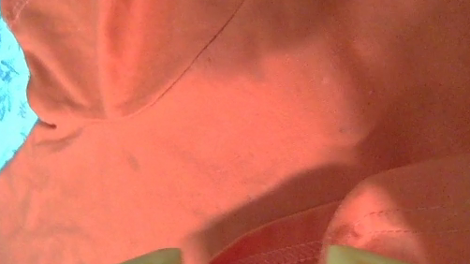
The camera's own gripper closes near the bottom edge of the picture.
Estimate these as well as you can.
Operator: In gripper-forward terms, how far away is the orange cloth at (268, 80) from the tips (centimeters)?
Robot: 6.4 centimeters
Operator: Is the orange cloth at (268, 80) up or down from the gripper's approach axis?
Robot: up
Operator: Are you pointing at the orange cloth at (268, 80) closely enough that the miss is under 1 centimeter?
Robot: nope
